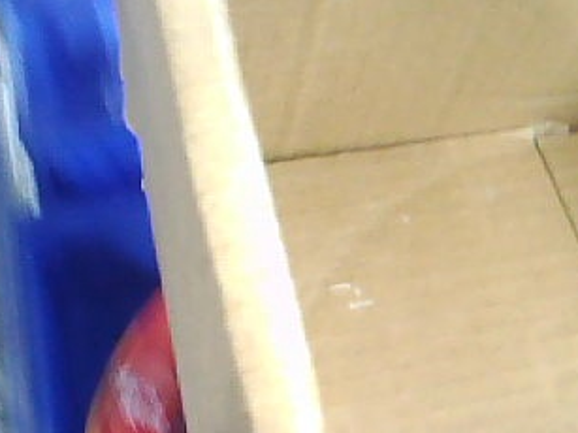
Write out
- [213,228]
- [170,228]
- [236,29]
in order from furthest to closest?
[236,29]
[170,228]
[213,228]

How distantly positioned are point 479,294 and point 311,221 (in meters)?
0.065

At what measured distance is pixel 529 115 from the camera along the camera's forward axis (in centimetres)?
35.5

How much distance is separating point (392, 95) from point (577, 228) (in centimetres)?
9.0

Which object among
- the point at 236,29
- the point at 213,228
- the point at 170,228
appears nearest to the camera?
the point at 213,228

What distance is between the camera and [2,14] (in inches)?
18.90

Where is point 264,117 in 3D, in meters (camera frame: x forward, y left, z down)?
(0.316, 0.009, -0.034)

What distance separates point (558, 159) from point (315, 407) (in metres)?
0.286

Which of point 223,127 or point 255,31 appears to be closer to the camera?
point 223,127

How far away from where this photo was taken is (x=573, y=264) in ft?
1.118

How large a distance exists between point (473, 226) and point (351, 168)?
0.050 metres

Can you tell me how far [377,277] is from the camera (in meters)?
0.330

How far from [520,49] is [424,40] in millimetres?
37

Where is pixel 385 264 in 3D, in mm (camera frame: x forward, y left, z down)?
(332, -34, 17)

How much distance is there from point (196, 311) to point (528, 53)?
0.739 feet

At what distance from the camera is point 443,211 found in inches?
13.54

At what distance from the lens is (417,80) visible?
1.040 ft

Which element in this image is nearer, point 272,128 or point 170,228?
point 170,228

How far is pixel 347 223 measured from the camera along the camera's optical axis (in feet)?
1.104

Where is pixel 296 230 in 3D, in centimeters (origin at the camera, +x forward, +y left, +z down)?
(33.2, -0.2, 0.5)

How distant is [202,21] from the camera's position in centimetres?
12.2

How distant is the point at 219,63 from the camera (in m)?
0.119
